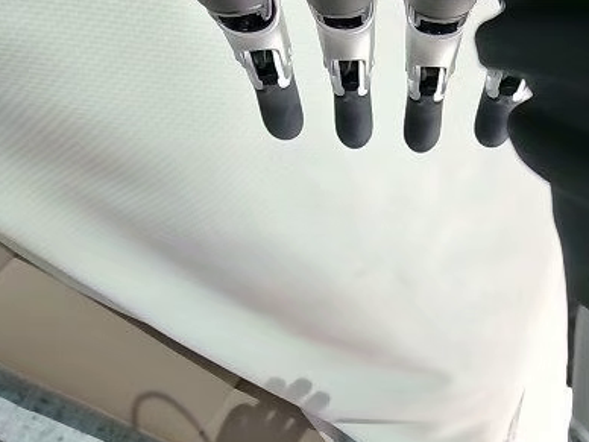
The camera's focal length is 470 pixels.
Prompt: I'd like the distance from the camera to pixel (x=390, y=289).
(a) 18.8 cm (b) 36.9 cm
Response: b

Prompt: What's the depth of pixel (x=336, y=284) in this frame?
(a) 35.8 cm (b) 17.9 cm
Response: a

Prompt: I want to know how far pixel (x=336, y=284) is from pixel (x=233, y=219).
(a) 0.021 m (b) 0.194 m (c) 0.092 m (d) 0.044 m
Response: c

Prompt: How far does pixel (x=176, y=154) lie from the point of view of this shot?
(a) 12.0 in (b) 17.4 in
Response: a

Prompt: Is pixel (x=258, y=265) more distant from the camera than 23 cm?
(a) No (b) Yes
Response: b

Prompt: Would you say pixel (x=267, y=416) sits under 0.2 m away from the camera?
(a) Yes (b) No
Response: b

